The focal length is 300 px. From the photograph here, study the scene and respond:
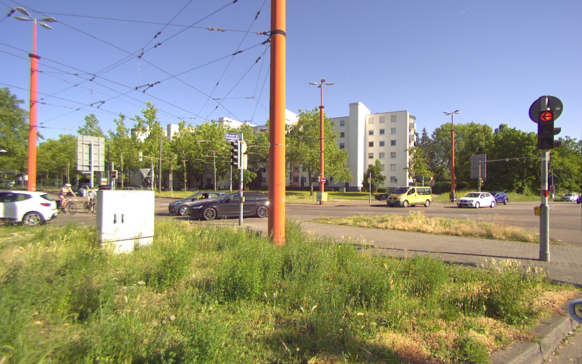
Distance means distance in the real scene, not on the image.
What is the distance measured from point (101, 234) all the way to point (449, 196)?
148ft

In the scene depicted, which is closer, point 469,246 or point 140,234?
point 140,234

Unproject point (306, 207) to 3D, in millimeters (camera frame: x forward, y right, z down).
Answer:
(22977, 989, 1761)

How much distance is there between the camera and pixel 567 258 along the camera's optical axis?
6.55 meters

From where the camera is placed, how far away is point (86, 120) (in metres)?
55.4

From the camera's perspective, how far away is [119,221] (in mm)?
6756

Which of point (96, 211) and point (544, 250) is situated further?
point (544, 250)

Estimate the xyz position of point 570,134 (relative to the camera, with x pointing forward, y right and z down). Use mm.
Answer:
(69157, 64138, -11095)

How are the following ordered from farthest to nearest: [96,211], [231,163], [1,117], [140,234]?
[1,117] → [231,163] → [140,234] → [96,211]

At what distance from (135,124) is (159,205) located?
78.0 ft

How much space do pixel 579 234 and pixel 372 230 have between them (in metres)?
6.86

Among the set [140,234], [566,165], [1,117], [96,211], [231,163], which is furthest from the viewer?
[566,165]

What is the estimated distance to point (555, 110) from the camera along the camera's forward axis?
650cm

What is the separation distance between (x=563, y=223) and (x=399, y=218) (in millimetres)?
7070

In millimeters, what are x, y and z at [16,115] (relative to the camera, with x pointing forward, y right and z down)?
(55800, -51768, -12405)

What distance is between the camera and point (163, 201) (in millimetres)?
31068

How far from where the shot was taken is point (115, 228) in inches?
262

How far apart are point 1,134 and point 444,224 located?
7809cm

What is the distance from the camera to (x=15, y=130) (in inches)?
2343

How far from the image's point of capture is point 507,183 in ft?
196

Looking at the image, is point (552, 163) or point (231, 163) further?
point (552, 163)

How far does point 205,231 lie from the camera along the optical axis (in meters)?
7.71

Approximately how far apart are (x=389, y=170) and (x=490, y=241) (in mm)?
64779
